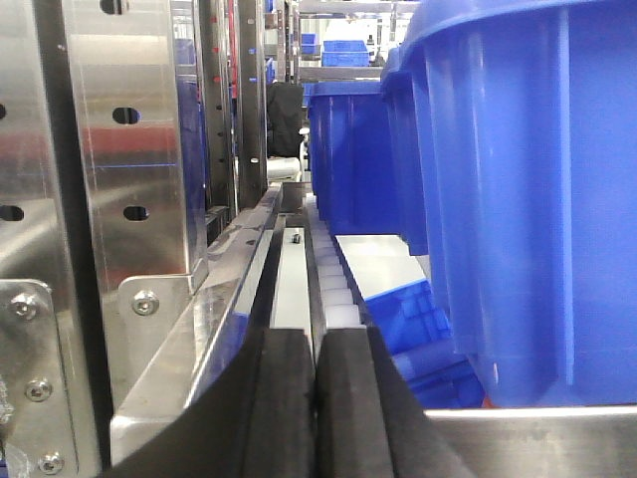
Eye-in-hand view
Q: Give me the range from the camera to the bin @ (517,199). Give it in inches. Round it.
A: 8 in.
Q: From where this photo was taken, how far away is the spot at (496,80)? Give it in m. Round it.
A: 0.18 m.
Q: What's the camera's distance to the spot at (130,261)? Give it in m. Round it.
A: 0.26 m.
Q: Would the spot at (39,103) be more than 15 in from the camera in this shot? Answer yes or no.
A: No.
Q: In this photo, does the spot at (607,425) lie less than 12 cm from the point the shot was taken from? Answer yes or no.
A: No.
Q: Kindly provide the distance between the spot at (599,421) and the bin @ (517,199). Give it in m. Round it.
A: 0.10 m.
